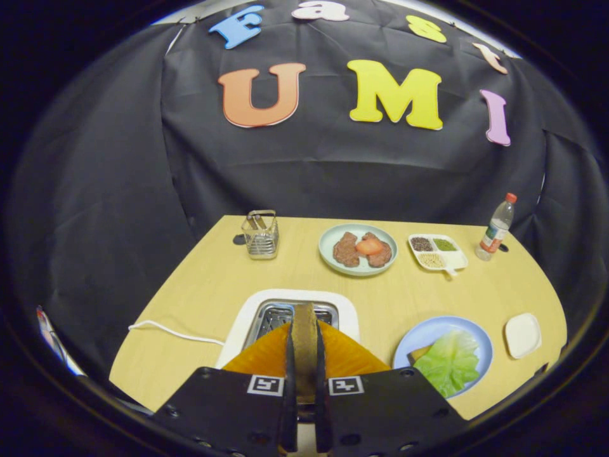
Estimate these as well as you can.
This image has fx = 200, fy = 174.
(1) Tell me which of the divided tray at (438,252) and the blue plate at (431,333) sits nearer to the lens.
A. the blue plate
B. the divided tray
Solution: A.
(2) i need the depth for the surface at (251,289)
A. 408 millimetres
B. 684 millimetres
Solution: A.
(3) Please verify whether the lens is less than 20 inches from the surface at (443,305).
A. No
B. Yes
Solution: B.
